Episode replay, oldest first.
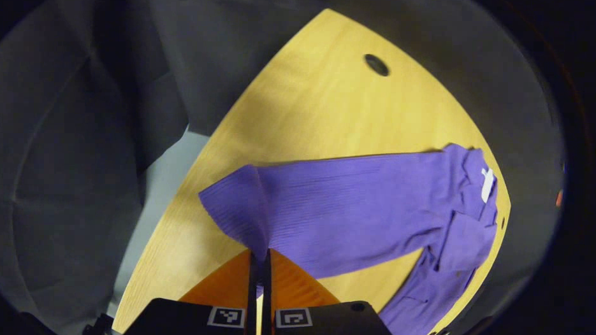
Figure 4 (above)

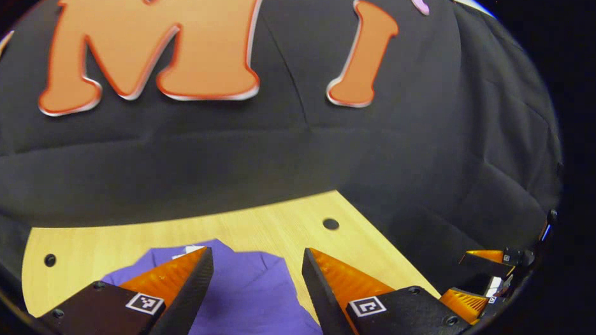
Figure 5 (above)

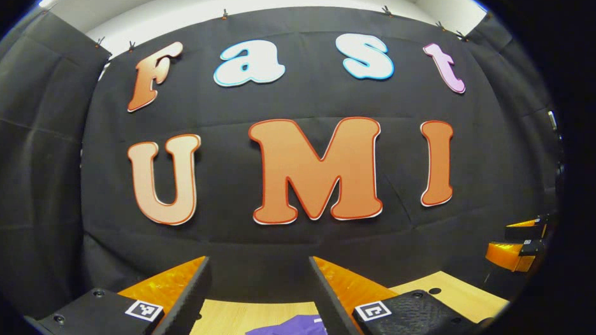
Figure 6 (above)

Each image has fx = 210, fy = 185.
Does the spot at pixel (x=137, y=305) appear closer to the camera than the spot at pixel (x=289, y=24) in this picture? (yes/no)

Yes

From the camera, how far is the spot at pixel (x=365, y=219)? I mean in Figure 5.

About 68.6 centimeters

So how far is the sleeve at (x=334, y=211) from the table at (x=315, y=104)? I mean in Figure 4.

About 13.3 centimeters

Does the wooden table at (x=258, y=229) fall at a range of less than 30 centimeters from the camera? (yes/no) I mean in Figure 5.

No

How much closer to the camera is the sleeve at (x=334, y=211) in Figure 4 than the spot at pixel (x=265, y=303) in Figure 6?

42.4 centimeters

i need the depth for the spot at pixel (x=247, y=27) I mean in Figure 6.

About 65.2 centimeters

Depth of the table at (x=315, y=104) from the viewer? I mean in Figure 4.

About 22.3 centimeters

